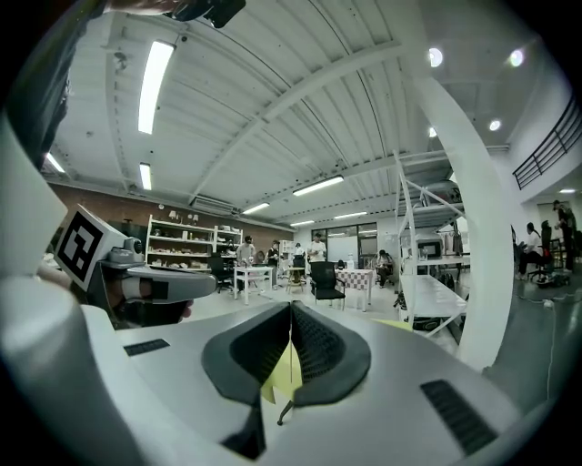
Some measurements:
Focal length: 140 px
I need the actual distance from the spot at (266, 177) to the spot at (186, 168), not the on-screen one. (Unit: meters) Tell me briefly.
About 1.84 m.
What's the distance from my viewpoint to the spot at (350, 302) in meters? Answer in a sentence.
The spot at (350, 302) sits about 2.76 m away.
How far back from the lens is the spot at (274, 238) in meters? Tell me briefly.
Estimated at 5.87 m.
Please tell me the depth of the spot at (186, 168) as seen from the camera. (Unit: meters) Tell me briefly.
Roughly 2.43 m.
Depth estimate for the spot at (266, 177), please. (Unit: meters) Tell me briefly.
Roughly 3.05 m from the viewpoint.
